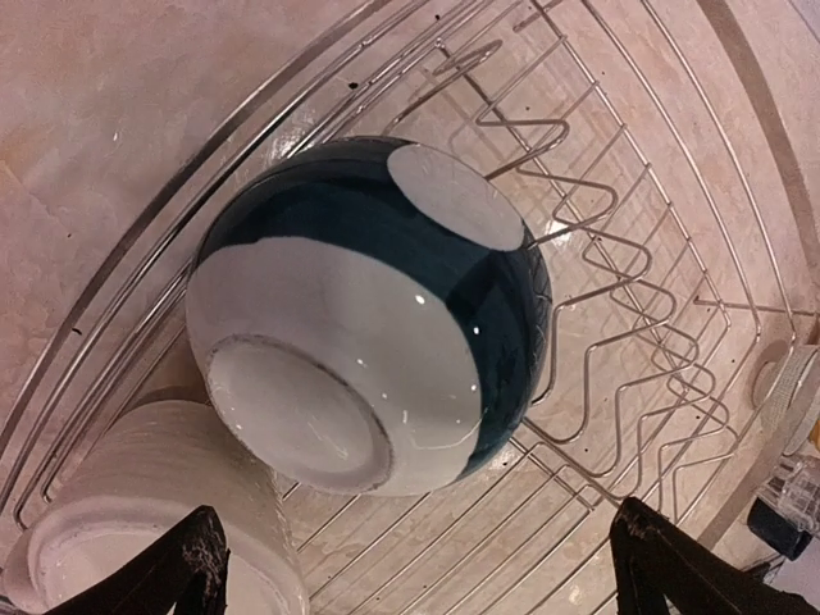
Question: in this photo, which way does the rack at pixel (642, 413) have to slide to end up at the bowl at pixel (368, 297): right or left?
Answer: left

Question: Which is it in the photo: is the bowl at pixel (368, 297) up or down from the rack at pixel (642, 413)?
Answer: up

Question: Assess: does a 1.3 in forward motion of the gripper take the fingertips past the bowl at pixel (368, 297)?
Answer: Yes.

